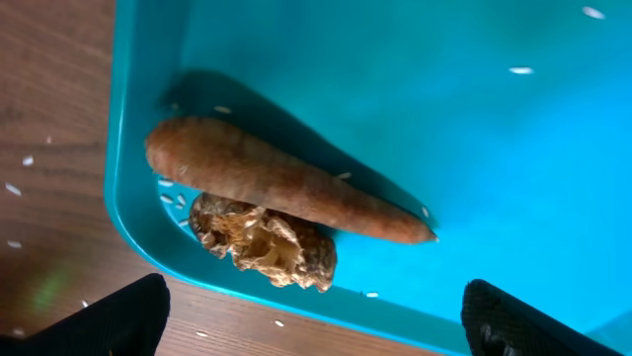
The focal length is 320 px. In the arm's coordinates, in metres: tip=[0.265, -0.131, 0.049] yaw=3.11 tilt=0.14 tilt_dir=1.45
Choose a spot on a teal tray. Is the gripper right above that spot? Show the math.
Teal tray: pixel (371, 83)
Spot straight below the gripper: (316, 214)
Gap right in the picture ~ 0.020 m
Gap up in the picture ~ 0.045 m
Picture right, in the arm's axes = (cos(yaw), sin(yaw)) = (cos(3.11), sin(3.11)) = (-1.000, 0.032)
Picture up, in the arm's axes = (-sin(yaw), cos(yaw)) = (-0.032, -1.000)
Move = gap right * picture right + gap up * picture up = 0.020 * (-1.000, 0.032) + 0.045 * (-0.032, -1.000) = (-0.021, -0.044) m
Goal = tip + move = (0.265, -0.131) + (-0.021, -0.044) = (0.244, -0.175) m
Length of the move = sqrt((-0.021)**2 + (-0.044)**2) = 0.049 m
Lined up (within 0.02 m)? 0.049 >= 0.02, so no
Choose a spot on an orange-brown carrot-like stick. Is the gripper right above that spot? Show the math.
Orange-brown carrot-like stick: pixel (202, 152)
Spot straight below the gripper: (316, 214)
Gap right in the picture ~ -0.038 m
Gap up in the picture ~ 0.028 m
Picture right, in the arm's axes = (cos(yaw), sin(yaw)) = (cos(3.11), sin(3.11)) = (-1.000, 0.032)
Picture up, in the arm's axes = (-sin(yaw), cos(yaw)) = (-0.032, -1.000)
Move = gap right * picture right + gap up * picture up = -0.038 * (-1.000, 0.032) + 0.028 * (-0.032, -1.000) = (0.037, -0.029) m
Goal = tip + move = (0.265, -0.131) + (0.037, -0.029) = (0.302, -0.160) m
Length of the move = sqrt(0.037**2 + (-0.029)**2) = 0.047 m
Lined up (within 0.02 m)? 0.047 >= 0.02, so no
